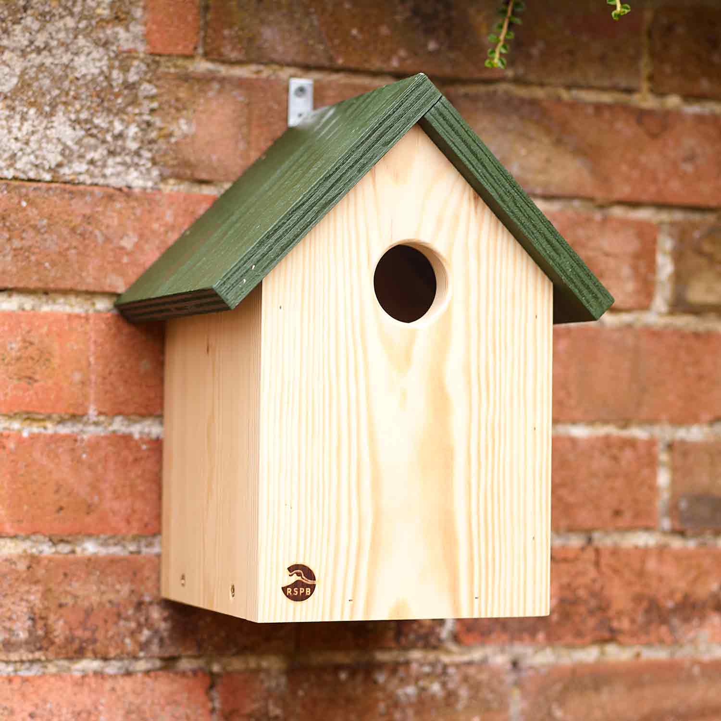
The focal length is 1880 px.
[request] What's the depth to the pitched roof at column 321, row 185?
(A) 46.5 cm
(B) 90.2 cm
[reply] (B) 90.2 cm
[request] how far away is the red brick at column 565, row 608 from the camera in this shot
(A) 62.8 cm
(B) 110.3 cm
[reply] (B) 110.3 cm
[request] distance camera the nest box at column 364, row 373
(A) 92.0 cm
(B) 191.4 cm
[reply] (A) 92.0 cm
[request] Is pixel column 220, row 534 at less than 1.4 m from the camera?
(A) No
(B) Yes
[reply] (B) Yes
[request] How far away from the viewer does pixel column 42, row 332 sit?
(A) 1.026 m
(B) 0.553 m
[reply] (A) 1.026 m
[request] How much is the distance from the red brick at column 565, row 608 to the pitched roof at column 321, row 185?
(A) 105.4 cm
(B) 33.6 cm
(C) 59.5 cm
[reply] (B) 33.6 cm
